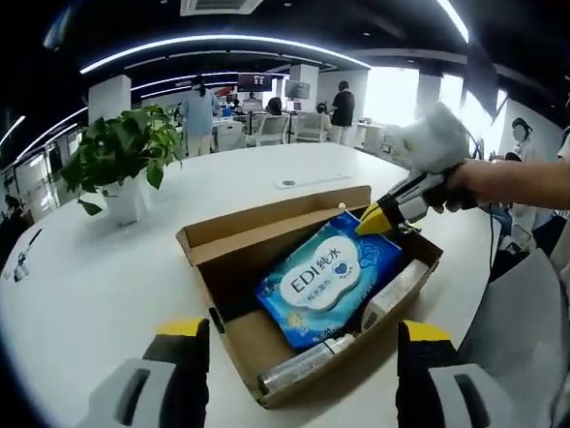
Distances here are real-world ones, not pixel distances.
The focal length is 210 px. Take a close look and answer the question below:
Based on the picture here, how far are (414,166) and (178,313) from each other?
384mm

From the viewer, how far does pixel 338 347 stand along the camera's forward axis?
0.177 m

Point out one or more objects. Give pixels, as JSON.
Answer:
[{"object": "potted plant", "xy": [121, 160]}, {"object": "white table", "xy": [73, 286]}]

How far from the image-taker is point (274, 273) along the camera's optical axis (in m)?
0.254

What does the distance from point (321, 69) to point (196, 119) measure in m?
4.781

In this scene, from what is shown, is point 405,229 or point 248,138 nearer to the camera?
point 405,229

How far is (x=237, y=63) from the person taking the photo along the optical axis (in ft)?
15.521

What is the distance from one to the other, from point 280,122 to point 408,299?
8.669 ft

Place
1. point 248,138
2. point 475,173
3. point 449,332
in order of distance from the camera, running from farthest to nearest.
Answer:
point 248,138, point 449,332, point 475,173

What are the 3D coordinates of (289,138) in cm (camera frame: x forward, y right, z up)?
(355.6, 6.8, 137.0)

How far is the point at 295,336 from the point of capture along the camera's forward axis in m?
0.192

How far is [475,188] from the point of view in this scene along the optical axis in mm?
163

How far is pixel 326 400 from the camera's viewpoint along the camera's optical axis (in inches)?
5.66

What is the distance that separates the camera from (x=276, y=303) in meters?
0.224

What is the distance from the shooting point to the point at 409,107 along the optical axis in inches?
137.28

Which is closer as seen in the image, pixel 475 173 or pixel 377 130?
pixel 475 173

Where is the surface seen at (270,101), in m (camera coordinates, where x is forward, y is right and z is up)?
(2.261, -0.208, 1.402)

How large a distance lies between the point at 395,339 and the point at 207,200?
52.6 cm
